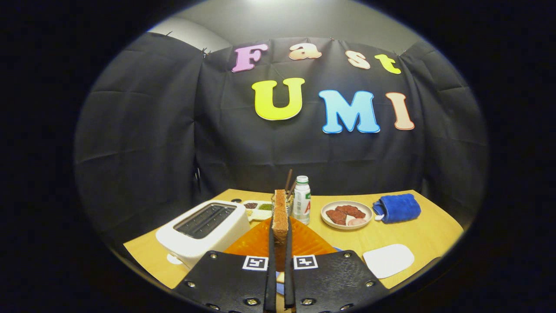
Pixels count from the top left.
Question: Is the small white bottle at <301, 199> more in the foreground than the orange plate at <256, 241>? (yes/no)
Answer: no

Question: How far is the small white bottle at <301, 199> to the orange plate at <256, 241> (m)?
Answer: around 0.369 m

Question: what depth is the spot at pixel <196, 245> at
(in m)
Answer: around 0.154 m

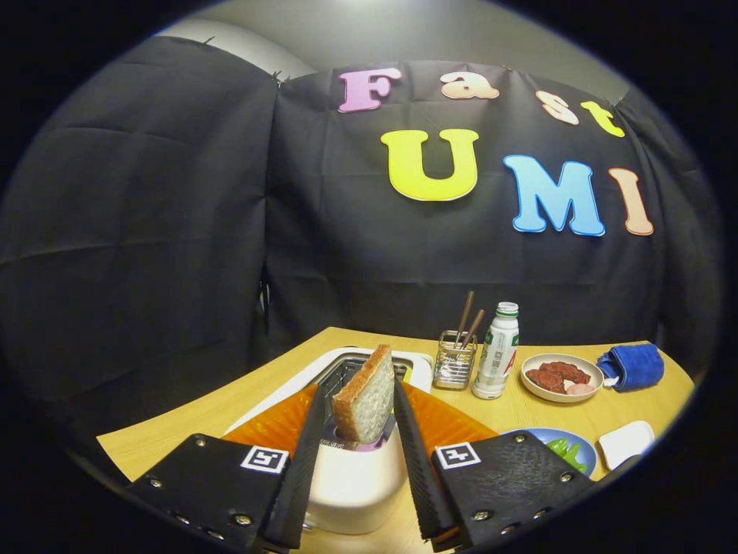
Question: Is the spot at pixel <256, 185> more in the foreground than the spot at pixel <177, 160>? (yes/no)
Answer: no

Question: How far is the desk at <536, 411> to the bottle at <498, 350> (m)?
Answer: around 0.168 m

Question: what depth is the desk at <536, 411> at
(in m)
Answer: around 0.315 m

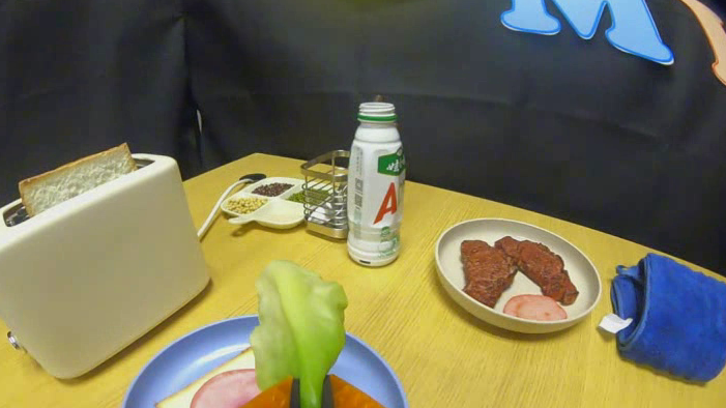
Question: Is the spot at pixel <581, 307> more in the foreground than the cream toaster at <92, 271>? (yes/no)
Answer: no

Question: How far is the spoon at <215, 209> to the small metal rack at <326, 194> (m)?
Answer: around 0.192 m

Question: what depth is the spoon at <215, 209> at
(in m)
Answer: around 0.507 m

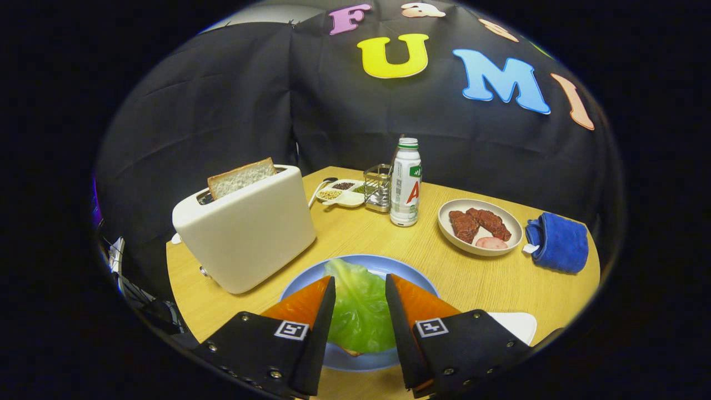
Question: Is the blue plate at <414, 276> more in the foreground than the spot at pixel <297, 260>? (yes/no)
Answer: yes

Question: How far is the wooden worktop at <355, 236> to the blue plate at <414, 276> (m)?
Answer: around 0.167 m

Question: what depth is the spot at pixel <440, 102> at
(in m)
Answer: around 0.475 m

